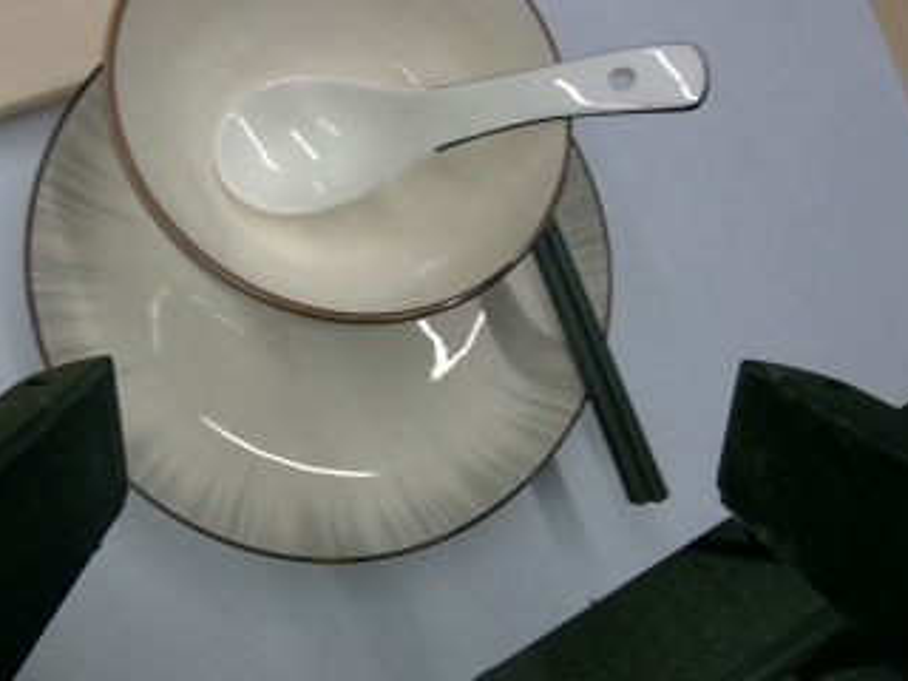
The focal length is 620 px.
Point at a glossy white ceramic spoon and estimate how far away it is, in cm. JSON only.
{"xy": [322, 134], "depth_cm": 18.6}
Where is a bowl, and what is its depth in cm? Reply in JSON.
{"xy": [387, 259], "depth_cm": 19.9}
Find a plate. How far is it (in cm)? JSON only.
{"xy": [333, 438], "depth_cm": 20.5}
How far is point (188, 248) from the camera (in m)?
0.135
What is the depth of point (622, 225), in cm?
24.5
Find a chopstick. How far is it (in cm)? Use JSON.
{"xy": [637, 472], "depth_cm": 19.0}
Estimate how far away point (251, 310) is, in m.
0.204
